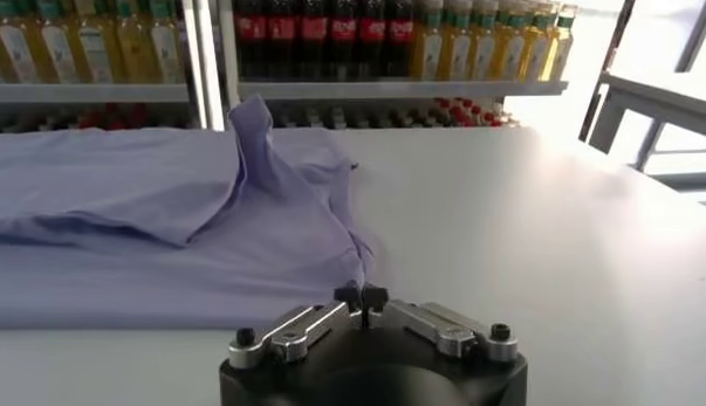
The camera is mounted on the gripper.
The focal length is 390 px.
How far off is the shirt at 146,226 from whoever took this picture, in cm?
I'd estimate 27.6 cm.
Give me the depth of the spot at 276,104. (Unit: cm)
That's 119.7 cm.
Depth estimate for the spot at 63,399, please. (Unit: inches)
I'd estimate 6.6 in.
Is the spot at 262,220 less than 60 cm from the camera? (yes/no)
yes
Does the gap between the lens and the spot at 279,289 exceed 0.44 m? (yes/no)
no
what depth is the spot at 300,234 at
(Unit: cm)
Around 27.9 cm.
